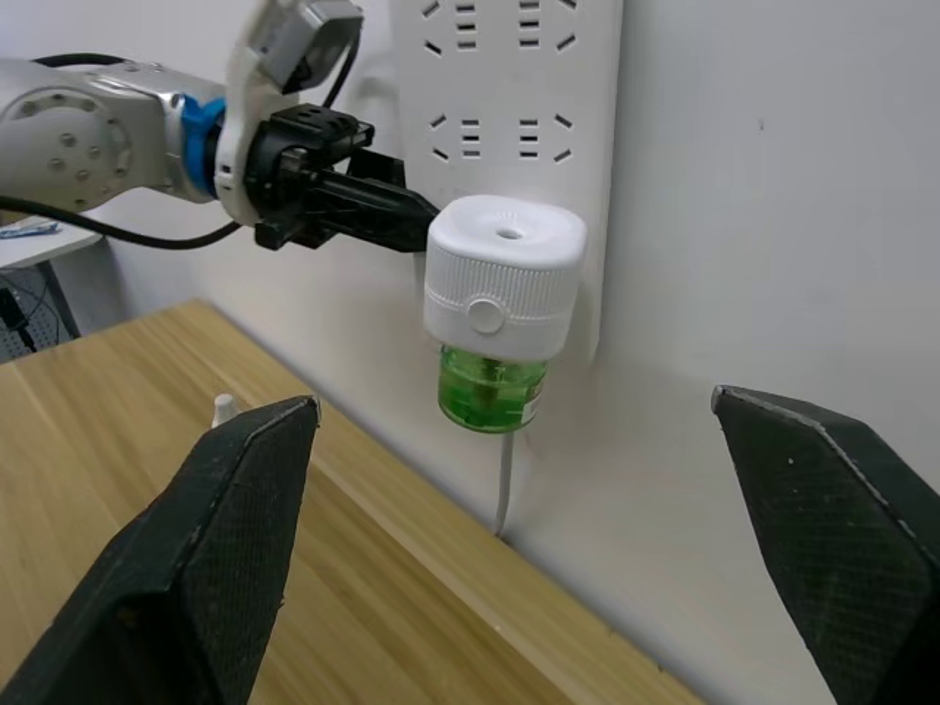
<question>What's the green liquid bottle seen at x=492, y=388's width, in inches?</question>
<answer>1.6in, roughly.</answer>
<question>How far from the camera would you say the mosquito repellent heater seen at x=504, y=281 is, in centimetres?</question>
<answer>19.5cm, roughly.</answer>
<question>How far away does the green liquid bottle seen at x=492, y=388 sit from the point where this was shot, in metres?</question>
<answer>Depth: 0.226m.</answer>
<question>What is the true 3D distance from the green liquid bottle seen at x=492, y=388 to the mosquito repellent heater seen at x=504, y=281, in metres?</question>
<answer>About 0.049m, straight-line.</answer>
